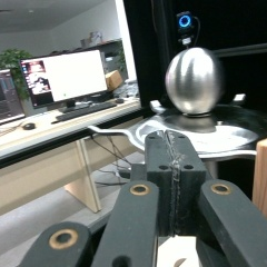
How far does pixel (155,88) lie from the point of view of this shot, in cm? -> Estimated at 143.6 centimeters.
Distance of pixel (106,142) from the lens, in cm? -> I'd estimate 177.8 centimeters.
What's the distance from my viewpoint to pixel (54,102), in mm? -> Depth: 1797 millimeters.
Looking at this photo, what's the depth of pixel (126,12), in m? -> That's 1.261 meters.
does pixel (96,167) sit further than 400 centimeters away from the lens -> No.
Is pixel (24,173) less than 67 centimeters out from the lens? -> No.
